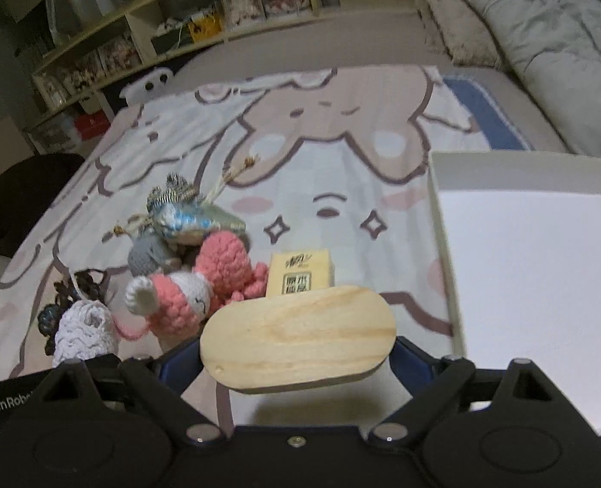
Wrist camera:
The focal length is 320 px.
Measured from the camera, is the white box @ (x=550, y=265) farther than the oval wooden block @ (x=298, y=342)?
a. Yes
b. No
a. Yes
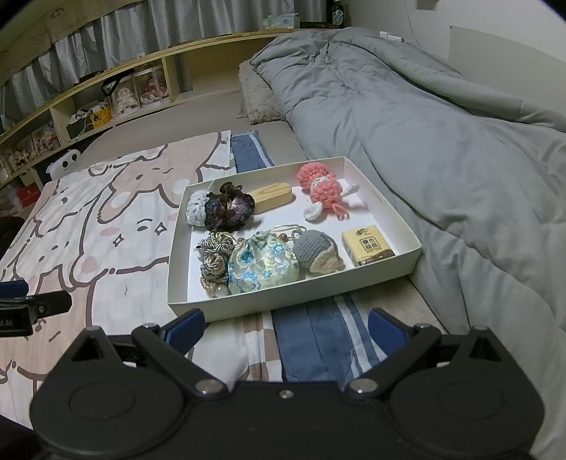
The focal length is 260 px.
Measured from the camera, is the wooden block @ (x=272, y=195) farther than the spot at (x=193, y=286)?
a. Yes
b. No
a. Yes
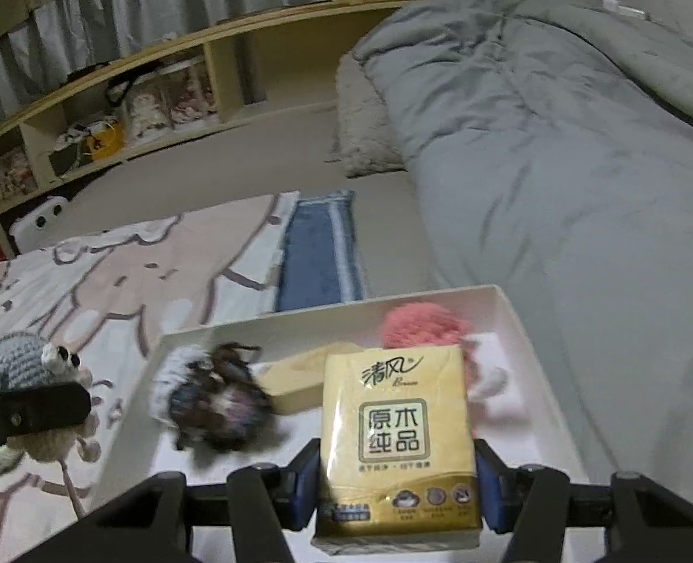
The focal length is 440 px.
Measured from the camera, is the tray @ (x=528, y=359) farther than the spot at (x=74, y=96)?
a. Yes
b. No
b. No
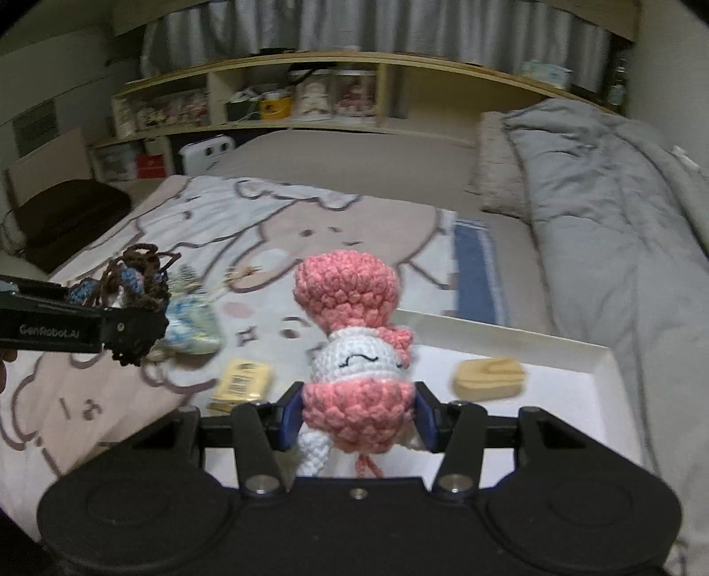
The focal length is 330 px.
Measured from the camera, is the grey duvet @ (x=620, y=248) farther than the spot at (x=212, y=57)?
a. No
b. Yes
a. No
